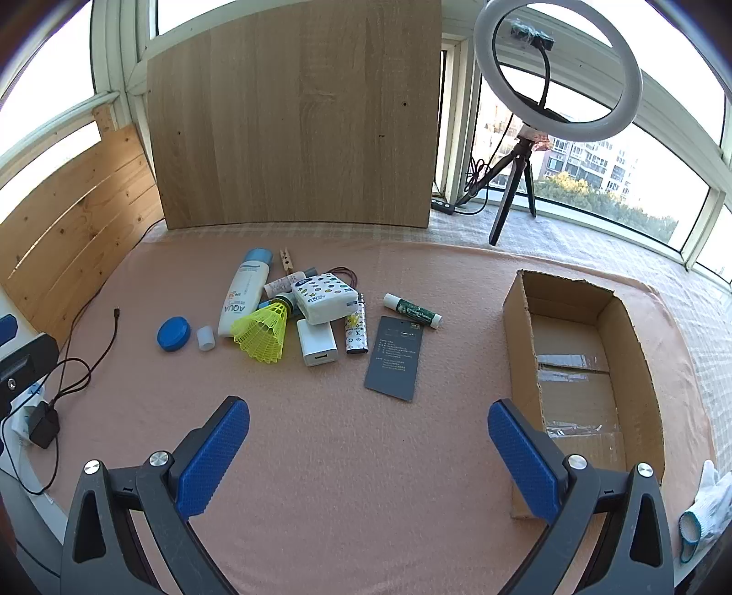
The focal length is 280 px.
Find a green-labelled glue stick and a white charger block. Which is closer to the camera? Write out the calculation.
Green-labelled glue stick: pixel (412, 311), depth ≈ 31.5 cm
White charger block: pixel (316, 348), depth ≈ 27.5 cm
Comparison: 27.5 < 31.5
Closer: white charger block
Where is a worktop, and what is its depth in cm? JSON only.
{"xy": [366, 458], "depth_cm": 22.5}
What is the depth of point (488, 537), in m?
0.17
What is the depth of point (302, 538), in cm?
17.6
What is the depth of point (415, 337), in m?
0.31
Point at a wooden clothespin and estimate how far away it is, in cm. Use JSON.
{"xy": [287, 262], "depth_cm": 38.1}
